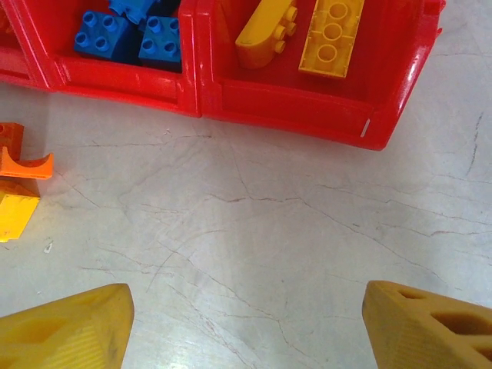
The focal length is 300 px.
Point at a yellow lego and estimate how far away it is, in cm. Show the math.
Position in the image: (260, 40)
Edge pixels: (249, 20), (285, 43)
Apparent size = √((285 - 249)² + (43 - 20)²) = 43 px
Physical size ≈ 3.1 cm
Distance from the camera = focal length · physical size / apparent size = 300 · 3.1 / 43 = 21.6 cm
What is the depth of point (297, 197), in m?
0.218
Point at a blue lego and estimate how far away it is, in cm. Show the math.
Position in the image: (106, 36)
Edge pixels: (106, 59), (114, 16)
Apparent size = √((114 - 106)² + (59 - 16)²) = 44 px
Physical size ≈ 3.0 cm
Distance from the camera = focal length · physical size / apparent size = 300 · 3.0 / 44 = 20.5 cm
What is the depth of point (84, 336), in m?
0.067
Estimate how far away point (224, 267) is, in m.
0.220
